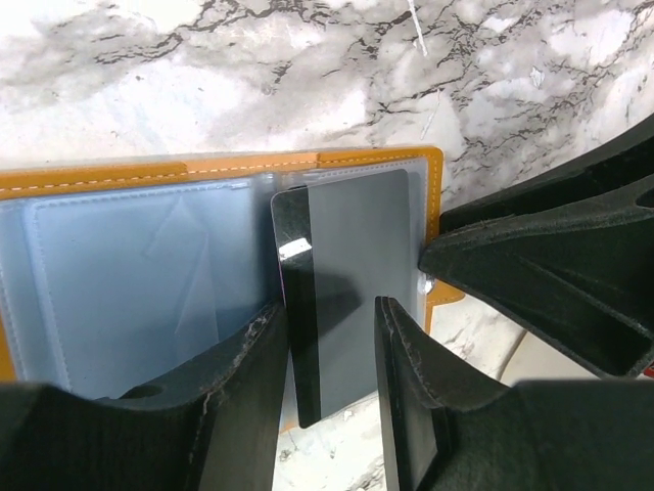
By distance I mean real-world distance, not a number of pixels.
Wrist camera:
From the point at (524, 140) to the point at (290, 178) it is 13 centimeters.
Between the point at (169, 116) and the point at (290, 178), the one lying at greater depth is the point at (290, 178).
The point at (329, 418) sits 18 centimeters from the camera.
From the viewpoint of this photo, the point at (200, 304) is 13 centimeters away.
The camera's distance to the point at (524, 140) is greater than its distance to the point at (319, 44) by 7 centimeters.
The distance of the point at (169, 116) from the point at (329, 418) is about 13 centimeters.
The actual distance between the point at (203, 147) and the point at (319, 44) is close to 5 centimeters.
